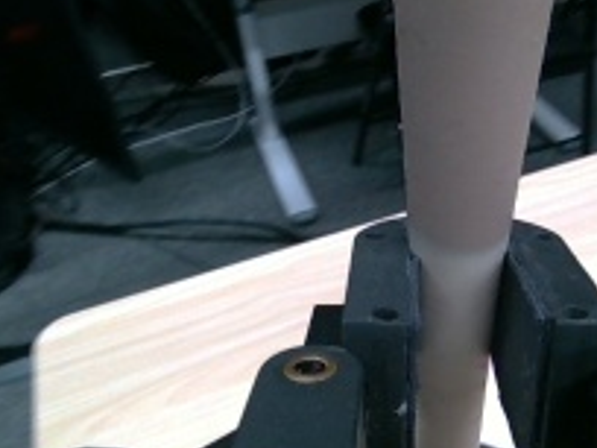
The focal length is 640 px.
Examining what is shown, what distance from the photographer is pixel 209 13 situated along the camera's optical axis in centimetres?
194.0

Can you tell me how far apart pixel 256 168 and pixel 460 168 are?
1.745m

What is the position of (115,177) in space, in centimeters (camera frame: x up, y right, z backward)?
(12.3, -48.8, -186.7)

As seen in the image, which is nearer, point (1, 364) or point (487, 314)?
point (487, 314)

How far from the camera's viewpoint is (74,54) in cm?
160.1

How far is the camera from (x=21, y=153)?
73.76 inches

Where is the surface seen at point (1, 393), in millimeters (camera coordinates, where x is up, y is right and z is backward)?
(-324, -552, -1285)

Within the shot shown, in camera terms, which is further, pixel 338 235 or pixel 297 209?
pixel 297 209

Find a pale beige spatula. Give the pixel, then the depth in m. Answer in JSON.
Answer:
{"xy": [469, 86], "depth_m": 0.073}

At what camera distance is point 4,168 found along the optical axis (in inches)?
69.69

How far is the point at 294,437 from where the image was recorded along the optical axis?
63 millimetres

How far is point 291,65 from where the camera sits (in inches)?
81.65

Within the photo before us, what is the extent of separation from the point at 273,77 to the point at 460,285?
2.026m

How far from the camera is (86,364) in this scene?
1.503 feet

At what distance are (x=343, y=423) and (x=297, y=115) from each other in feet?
6.477

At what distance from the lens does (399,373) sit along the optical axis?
0.078 m

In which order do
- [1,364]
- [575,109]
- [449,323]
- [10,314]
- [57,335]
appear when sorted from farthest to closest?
[575,109] > [10,314] > [1,364] > [57,335] > [449,323]

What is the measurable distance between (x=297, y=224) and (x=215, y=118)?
2.063 feet
